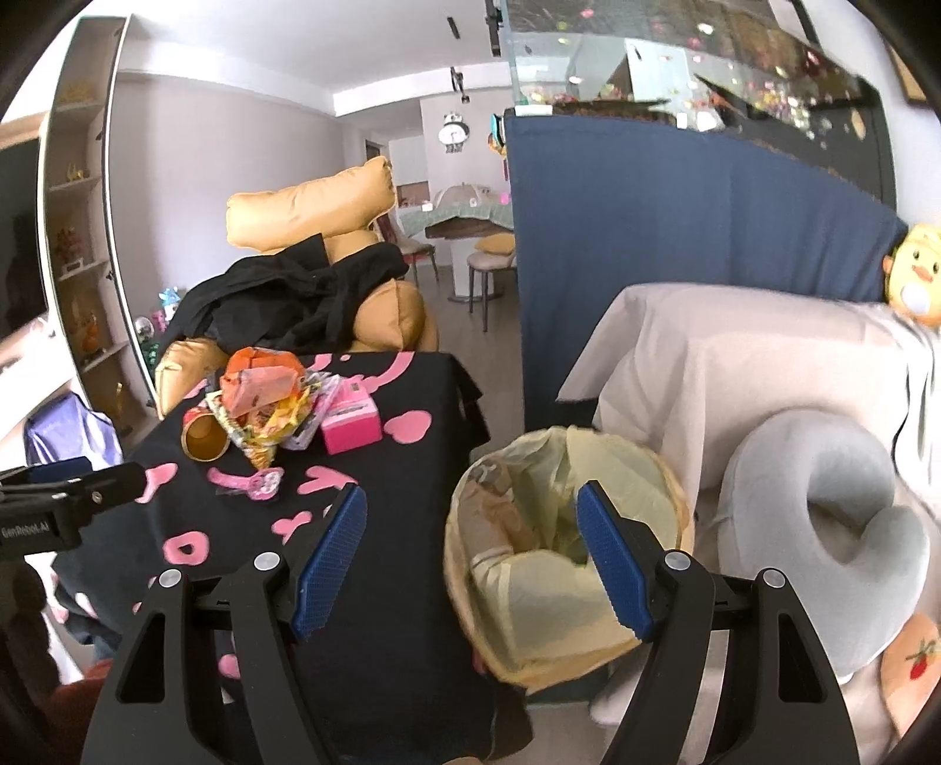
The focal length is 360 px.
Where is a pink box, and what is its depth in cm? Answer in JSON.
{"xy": [351, 423], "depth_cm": 42.1}
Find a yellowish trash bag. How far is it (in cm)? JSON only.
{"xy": [527, 593], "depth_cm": 24.3}
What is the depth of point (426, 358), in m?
0.672
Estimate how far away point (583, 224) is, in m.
0.477
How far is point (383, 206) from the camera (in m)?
1.110
